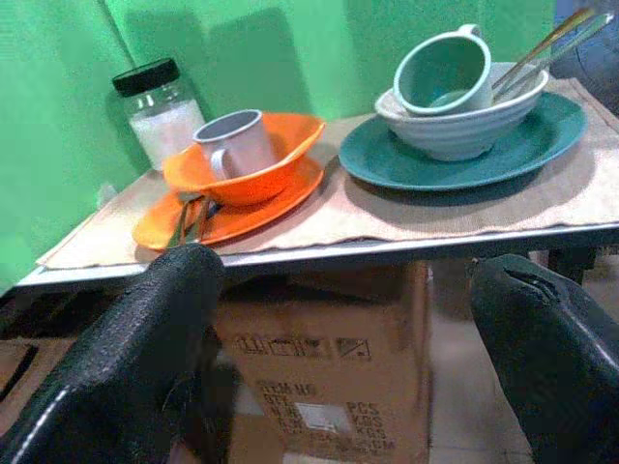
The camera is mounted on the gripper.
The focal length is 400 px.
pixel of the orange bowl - (253,188)
